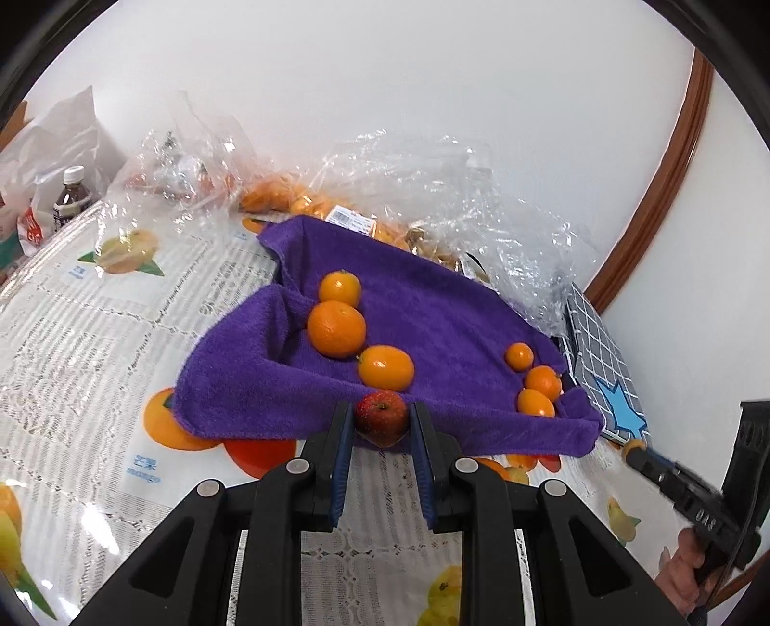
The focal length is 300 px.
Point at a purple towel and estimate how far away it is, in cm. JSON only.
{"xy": [433, 318], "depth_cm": 30.6}
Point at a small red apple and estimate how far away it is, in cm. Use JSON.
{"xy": [381, 417], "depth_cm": 11.2}
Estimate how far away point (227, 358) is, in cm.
12.8
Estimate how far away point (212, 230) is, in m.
0.250
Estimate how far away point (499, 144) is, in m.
0.402
